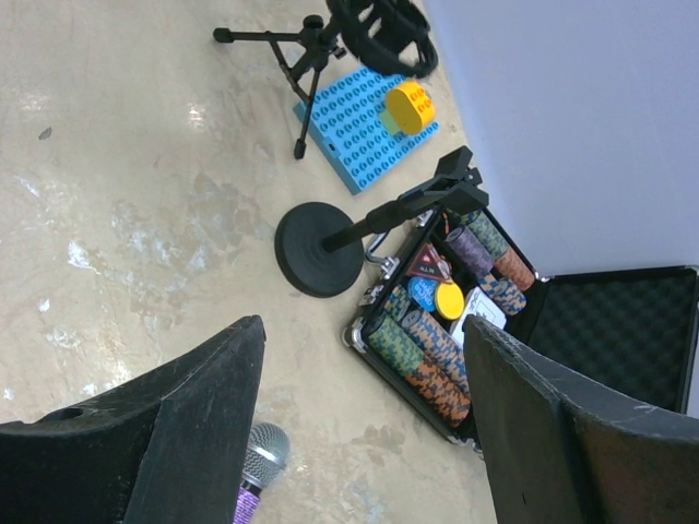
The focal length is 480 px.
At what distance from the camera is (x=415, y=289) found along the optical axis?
1.943 ft

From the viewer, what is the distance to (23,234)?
394 mm

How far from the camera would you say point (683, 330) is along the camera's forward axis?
51.1cm

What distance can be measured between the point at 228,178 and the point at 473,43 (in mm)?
468

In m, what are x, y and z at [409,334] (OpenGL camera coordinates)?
(0.070, -0.085, -0.551)

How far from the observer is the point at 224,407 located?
0.11 m

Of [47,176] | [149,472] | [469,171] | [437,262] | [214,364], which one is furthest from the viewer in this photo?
[437,262]

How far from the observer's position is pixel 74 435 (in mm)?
57

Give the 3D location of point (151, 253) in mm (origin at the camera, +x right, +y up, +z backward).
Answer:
(-183, 8, -445)

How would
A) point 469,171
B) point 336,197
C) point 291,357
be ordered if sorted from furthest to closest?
point 336,197
point 291,357
point 469,171

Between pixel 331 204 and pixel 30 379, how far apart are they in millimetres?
342

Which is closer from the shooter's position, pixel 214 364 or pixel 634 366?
pixel 214 364

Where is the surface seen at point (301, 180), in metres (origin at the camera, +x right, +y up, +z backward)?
(-0.055, 0.094, -0.556)

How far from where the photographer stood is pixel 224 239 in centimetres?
48.8

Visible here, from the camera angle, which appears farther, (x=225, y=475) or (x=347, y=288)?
(x=347, y=288)

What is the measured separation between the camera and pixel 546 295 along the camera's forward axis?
691mm

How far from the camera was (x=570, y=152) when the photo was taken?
2.144 feet

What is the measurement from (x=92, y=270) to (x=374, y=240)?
0.31 m

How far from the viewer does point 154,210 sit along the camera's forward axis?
456 millimetres

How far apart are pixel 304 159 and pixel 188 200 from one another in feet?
0.49

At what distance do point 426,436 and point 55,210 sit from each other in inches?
18.07

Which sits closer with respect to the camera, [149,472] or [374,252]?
[149,472]

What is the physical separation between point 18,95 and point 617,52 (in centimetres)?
65.8
